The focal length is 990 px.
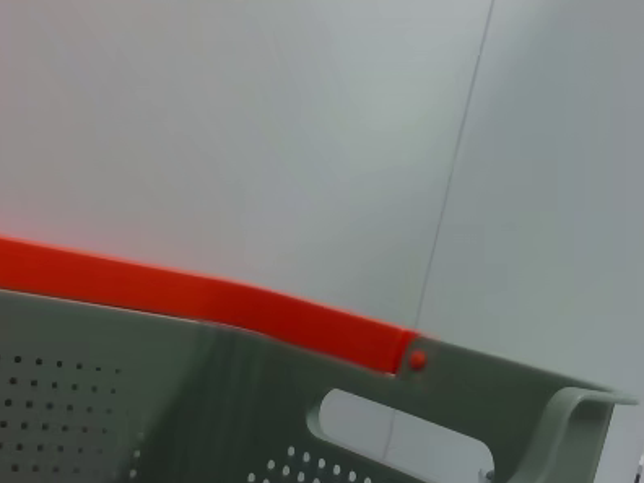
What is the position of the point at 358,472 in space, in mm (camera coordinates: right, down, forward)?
(17, 109, 463)

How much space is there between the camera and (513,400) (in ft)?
1.34

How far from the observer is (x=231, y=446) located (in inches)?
19.84

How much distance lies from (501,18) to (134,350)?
1.146 ft

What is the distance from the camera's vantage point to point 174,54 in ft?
1.65

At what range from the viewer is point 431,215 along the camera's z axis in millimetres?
662

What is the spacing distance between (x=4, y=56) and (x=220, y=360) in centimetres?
18.0

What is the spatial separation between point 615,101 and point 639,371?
0.27 metres

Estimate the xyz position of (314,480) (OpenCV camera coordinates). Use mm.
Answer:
(-4, 117, 477)

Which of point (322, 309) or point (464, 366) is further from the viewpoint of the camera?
point (322, 309)

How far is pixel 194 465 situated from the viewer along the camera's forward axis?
50.5 centimetres

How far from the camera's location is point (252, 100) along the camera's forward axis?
0.54m

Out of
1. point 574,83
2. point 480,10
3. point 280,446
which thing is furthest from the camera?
point 574,83

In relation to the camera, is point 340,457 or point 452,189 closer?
point 340,457

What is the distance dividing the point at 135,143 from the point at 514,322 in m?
0.37

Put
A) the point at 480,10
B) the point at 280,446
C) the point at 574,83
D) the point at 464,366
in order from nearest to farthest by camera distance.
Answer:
the point at 464,366
the point at 280,446
the point at 480,10
the point at 574,83

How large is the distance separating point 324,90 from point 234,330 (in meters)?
0.15

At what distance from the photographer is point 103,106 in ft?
1.57

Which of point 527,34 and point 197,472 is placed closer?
point 197,472

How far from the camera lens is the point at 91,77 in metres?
0.47

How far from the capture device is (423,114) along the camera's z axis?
0.64 metres

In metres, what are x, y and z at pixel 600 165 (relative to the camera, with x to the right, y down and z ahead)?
(0.224, -0.061, 0.797)

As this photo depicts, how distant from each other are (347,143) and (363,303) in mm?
104
